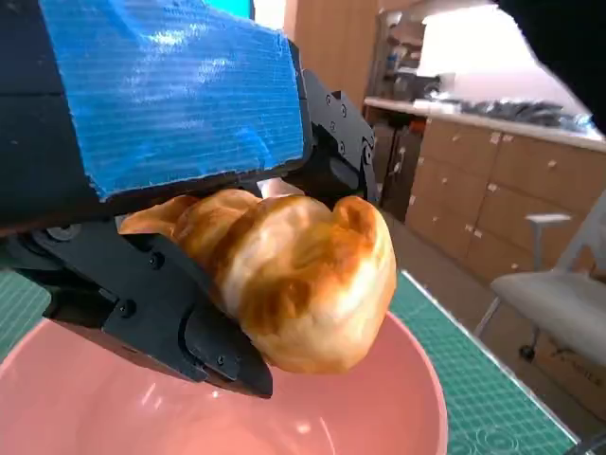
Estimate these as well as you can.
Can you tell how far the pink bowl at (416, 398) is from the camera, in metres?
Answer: approx. 0.19 metres
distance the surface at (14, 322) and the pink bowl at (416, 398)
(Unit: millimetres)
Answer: approx. 329 millimetres
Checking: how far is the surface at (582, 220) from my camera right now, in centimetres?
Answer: approx. 160 centimetres
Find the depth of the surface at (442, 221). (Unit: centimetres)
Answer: approx. 236 centimetres
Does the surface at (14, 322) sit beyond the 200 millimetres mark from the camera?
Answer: yes
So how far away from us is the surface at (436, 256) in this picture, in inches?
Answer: approx. 93 inches
